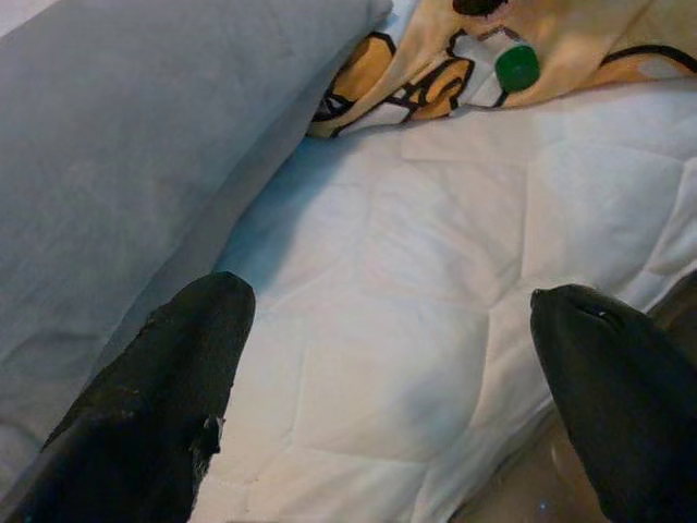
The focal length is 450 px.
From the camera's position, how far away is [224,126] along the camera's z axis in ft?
0.810

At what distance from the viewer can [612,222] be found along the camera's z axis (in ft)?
1.042

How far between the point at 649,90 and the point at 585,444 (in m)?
0.346

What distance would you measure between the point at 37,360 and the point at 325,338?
15.8cm

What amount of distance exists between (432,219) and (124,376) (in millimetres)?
278

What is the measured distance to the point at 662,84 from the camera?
12.95 inches

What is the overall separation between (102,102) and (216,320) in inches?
7.90

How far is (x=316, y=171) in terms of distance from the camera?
14.19 inches

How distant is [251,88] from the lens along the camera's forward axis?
0.839 ft

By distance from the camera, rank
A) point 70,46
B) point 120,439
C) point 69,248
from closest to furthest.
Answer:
point 120,439, point 69,248, point 70,46

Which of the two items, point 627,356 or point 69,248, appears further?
point 69,248

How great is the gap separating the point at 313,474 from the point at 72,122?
237 millimetres

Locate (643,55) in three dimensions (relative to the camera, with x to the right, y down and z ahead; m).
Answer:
(0.208, -0.147, 0.317)

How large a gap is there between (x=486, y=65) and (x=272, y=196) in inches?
7.45

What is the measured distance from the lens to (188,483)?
71mm

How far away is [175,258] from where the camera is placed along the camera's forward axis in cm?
24.5

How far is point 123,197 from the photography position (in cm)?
22.4

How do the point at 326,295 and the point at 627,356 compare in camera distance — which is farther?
the point at 326,295

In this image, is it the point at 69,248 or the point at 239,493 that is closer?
the point at 69,248

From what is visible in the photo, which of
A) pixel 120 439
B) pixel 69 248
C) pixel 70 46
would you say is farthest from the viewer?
pixel 70 46

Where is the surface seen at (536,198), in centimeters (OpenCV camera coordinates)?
(13.3, -4.6, 31.9)

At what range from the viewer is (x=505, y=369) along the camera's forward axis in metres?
0.305

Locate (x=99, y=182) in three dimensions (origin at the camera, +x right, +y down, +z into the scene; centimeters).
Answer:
(-12.2, -3.9, 22.0)
